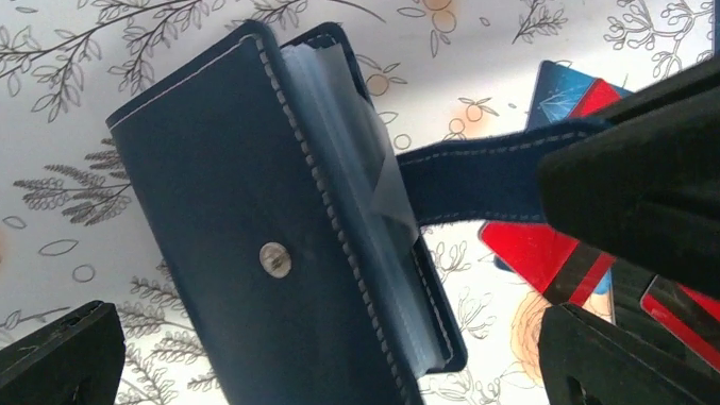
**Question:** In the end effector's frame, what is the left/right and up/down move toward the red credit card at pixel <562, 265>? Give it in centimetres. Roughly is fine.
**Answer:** right by 9 centimetres and down by 4 centimetres

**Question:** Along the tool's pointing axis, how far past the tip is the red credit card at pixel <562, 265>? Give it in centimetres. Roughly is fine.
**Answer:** 8 centimetres

